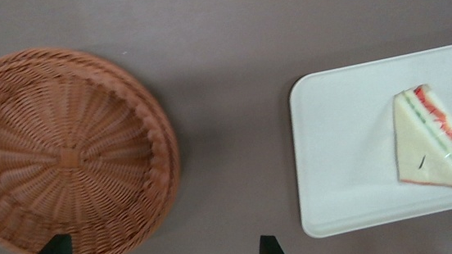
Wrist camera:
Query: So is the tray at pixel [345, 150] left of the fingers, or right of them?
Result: right
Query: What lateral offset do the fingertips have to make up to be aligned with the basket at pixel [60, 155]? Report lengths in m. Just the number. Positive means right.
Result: -0.167
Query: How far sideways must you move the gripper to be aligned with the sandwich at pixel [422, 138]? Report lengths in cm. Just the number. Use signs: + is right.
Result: +32.4
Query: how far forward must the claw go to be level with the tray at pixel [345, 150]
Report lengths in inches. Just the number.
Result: 12.4
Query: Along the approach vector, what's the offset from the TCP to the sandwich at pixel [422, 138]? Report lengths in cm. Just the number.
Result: 26.4
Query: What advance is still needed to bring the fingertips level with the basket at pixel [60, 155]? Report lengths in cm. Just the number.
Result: 27.1
